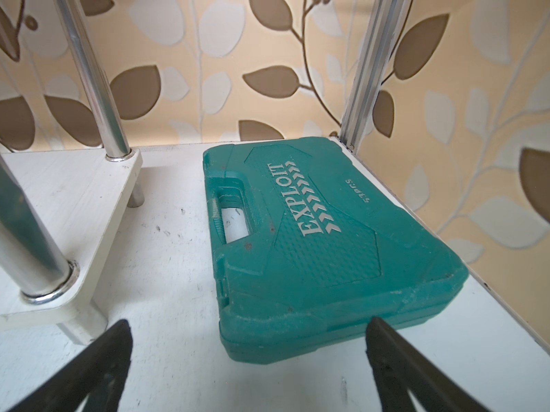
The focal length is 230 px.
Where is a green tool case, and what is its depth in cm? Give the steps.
Location: (336, 261)
Edge pixels: (212, 257), (432, 234)
Size in the image = sqrt((432 - 212)**2 + (257 - 234)**2) = 221 px
True size ~ 18.1 cm
Distance from the camera = focal length * true size / size in the image = 230 * 18.1 / 221 = 18.8 cm
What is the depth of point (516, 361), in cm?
17.8
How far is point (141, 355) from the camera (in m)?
0.181
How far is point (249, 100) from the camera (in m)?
0.445
